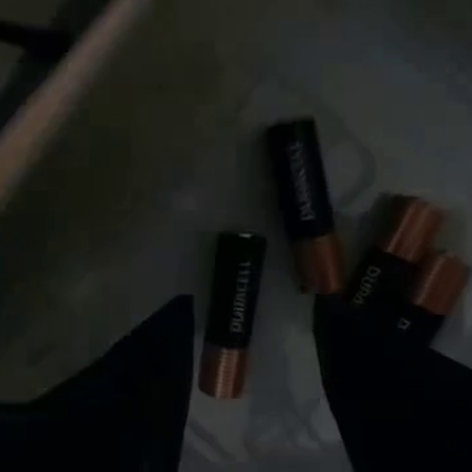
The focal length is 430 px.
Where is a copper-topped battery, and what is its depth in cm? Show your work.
Pixel: (443, 277)
Edge pixels: (432, 313), (450, 255)
Apparent span = √((450 − 432)² + (313 − 255)²) = 61 px
Physical span ≈ 1.7 cm
Depth = focal length × physical span ÷ apparent span = 430 × 1.7 ÷ 61 = 12.0 cm
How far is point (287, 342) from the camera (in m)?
0.13
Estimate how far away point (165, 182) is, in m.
0.13
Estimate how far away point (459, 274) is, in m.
0.12
